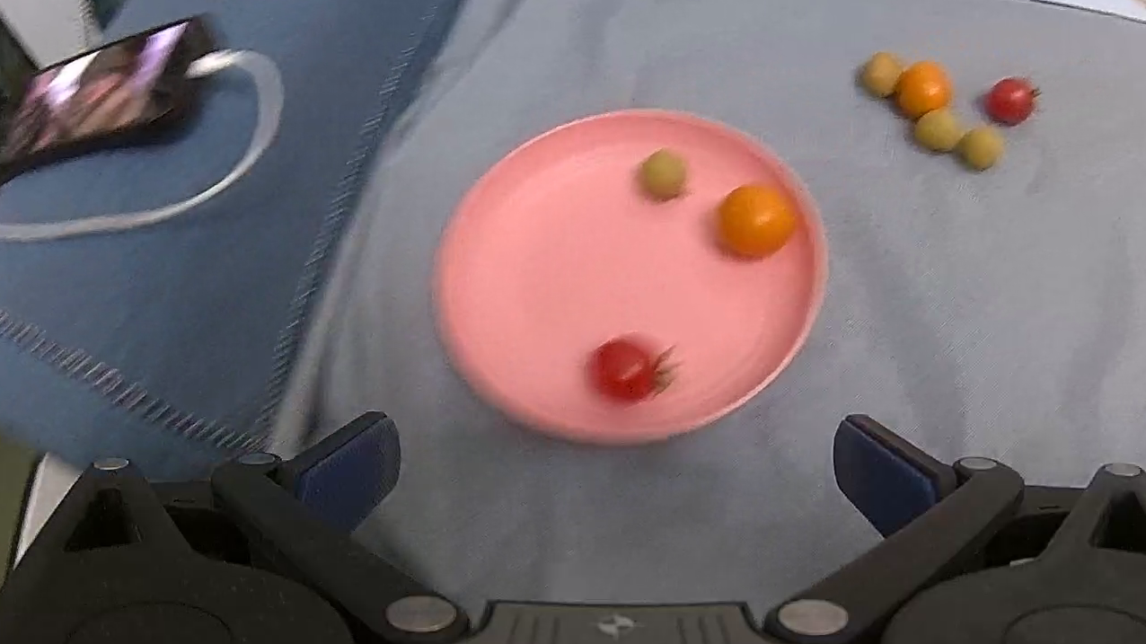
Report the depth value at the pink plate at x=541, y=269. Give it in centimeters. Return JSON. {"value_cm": 37.1}
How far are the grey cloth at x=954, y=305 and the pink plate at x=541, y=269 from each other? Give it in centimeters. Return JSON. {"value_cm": 23.0}
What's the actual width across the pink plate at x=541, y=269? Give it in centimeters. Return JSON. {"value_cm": 20.6}
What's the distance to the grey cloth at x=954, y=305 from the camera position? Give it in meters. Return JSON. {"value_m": 0.332}
